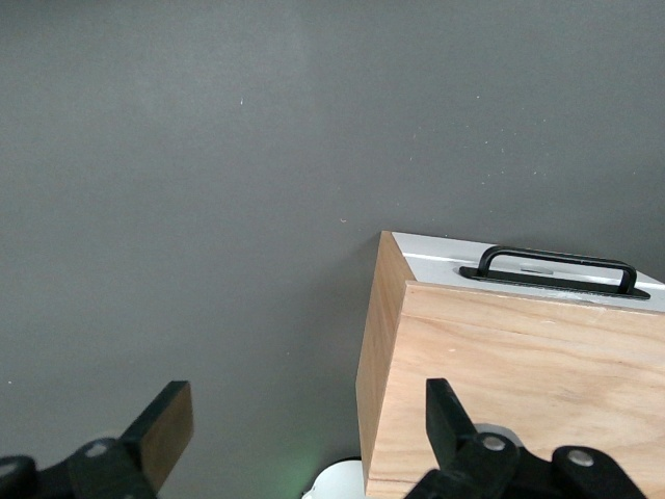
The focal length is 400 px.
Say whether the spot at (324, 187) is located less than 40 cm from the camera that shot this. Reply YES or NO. NO
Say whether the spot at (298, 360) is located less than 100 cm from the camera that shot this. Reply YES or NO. YES
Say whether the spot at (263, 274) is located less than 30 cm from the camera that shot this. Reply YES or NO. NO
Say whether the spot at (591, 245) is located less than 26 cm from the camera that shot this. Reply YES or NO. NO
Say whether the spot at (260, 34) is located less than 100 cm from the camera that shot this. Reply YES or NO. YES
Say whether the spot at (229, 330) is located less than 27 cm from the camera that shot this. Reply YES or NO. NO
